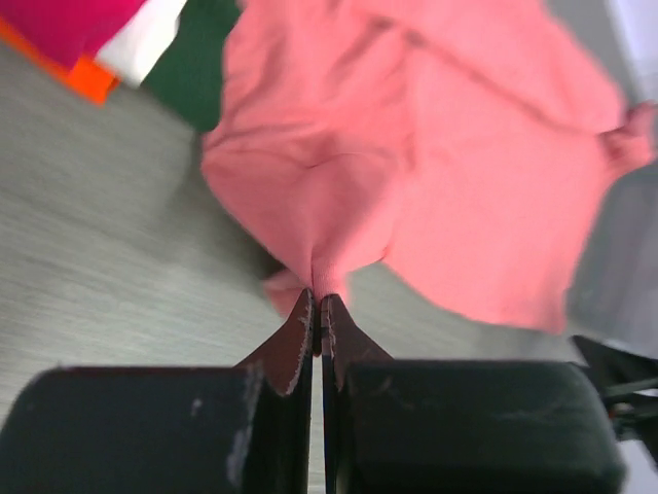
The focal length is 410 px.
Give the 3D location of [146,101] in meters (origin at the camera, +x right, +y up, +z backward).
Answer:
(-0.099, 0.080, -0.216)

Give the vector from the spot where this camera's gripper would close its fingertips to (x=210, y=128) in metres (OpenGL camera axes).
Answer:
(-0.061, 0.084, -0.068)

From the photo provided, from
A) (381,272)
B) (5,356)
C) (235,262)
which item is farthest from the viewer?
(381,272)

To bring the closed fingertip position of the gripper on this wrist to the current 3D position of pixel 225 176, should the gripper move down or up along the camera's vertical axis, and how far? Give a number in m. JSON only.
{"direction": "up", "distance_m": 0.062}

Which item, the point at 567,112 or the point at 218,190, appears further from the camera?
the point at 567,112

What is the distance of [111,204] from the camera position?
0.703 ft

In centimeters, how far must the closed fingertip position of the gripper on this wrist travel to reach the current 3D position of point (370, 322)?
20.9

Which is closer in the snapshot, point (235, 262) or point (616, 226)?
point (235, 262)

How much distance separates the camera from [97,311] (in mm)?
218

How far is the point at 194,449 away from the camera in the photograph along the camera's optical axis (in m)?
0.030

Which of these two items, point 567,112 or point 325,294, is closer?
point 325,294

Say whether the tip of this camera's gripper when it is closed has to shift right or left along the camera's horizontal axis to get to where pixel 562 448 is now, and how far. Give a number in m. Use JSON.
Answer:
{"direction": "right", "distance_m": 0.021}

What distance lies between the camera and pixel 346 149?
0.290 meters

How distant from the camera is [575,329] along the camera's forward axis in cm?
63.2

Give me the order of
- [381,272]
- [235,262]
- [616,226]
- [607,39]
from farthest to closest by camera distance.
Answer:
1. [616,226]
2. [607,39]
3. [381,272]
4. [235,262]

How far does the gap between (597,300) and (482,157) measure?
43.4 centimetres

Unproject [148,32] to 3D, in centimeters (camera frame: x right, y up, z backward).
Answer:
(-6.9, 8.2, -15.2)

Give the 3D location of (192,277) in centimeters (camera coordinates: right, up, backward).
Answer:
(-8.4, -1.7, -24.8)

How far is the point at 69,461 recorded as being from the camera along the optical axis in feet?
0.095

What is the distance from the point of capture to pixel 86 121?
0.202m

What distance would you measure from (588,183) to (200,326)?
57.2 centimetres

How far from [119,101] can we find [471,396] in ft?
0.760

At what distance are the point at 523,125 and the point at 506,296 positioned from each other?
199 millimetres

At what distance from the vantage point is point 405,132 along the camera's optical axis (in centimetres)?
32.9

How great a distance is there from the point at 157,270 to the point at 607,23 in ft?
2.095

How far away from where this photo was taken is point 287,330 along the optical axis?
101mm

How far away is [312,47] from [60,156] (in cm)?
16.3
